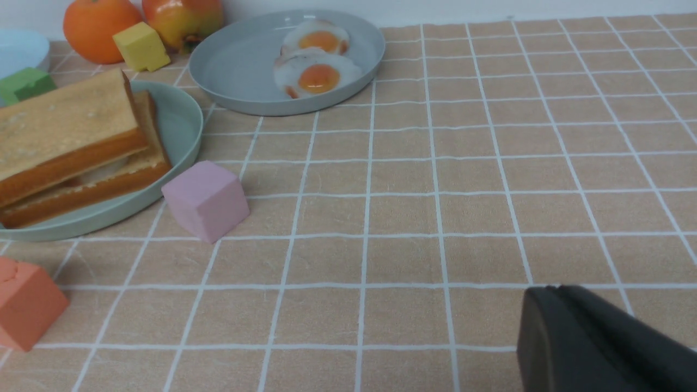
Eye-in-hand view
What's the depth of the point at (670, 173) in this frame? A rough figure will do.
About 34 cm
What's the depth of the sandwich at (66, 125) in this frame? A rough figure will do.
About 35 cm
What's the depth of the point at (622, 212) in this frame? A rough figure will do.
About 32 cm
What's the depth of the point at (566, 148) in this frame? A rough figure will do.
About 37 cm
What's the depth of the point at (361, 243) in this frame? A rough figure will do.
About 31 cm
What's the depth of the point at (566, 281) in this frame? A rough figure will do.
About 28 cm
